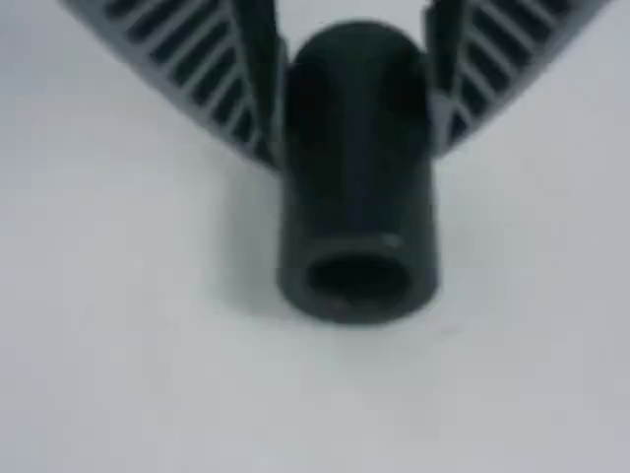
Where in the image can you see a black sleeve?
(356,197)

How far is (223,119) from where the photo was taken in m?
0.091
